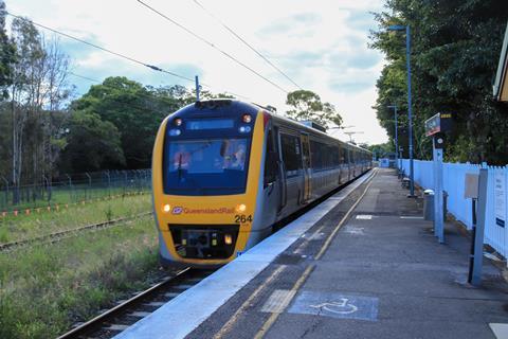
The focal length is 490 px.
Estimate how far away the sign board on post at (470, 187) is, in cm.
696.5
